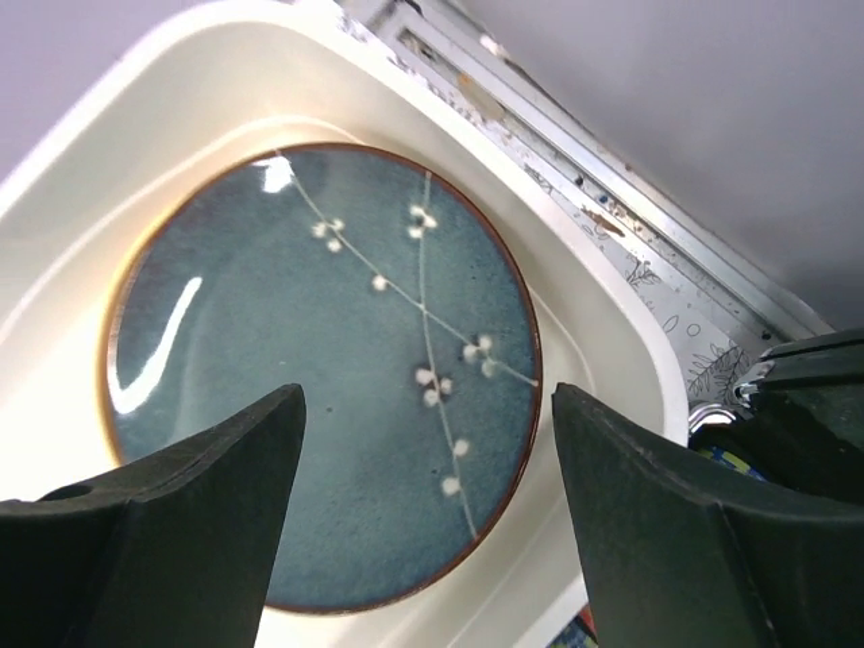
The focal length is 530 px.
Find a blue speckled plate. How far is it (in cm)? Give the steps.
Location: (331, 269)
Edges: (175, 214), (493, 523)
Apparent size = sqrt((493 - 175)^2 + (523 - 214)^2) = 443 px
Physical size ≈ 20.9 cm
Depth = focal length * physical size / apparent size = 530 * 20.9 / 443 = 25.0 cm
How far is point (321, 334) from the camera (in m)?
0.255
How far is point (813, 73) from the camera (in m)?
0.178
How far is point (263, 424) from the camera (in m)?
0.115
